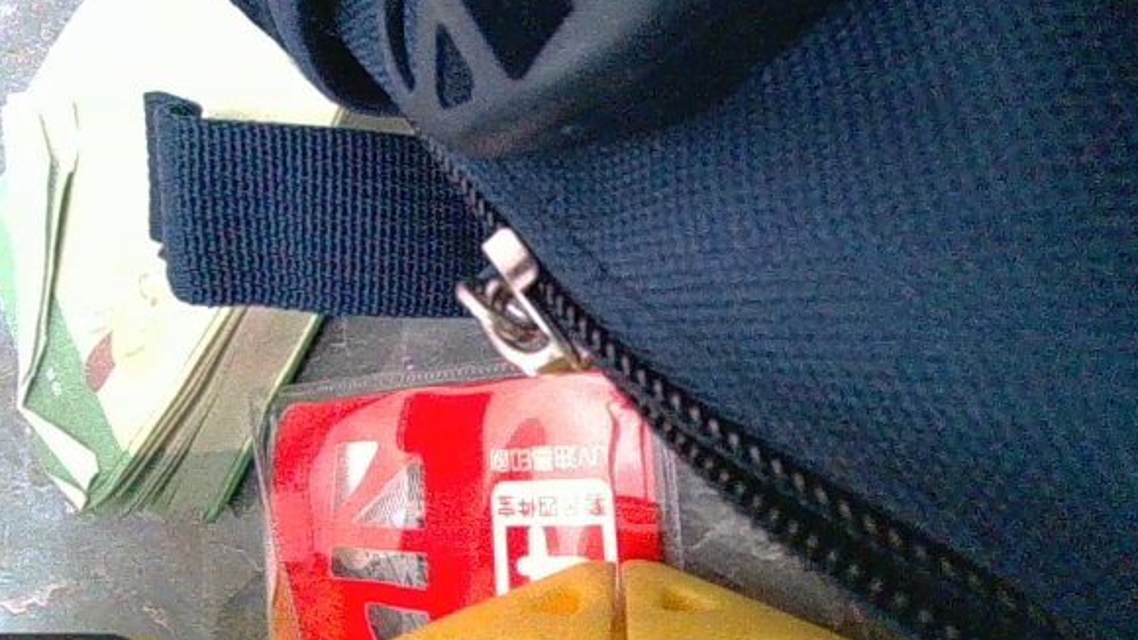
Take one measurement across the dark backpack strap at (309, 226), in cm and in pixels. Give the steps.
True size ≈ 2.4 cm
Endpoints: (303, 311), (317, 127)
Size in the image = √((317 - 303)² + (311 - 127)²) = 185 px
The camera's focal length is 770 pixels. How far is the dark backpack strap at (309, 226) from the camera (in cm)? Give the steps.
Depth = focal length × true size / size in the image = 770 × 2.4 / 185 = 10.0 cm
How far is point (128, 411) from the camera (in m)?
0.13
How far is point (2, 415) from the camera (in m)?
0.23
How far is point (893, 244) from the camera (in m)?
0.05
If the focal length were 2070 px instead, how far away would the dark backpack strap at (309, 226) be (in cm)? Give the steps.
Depth = focal length × true size / size in the image = 2070 × 2.4 / 185 = 26.9 cm
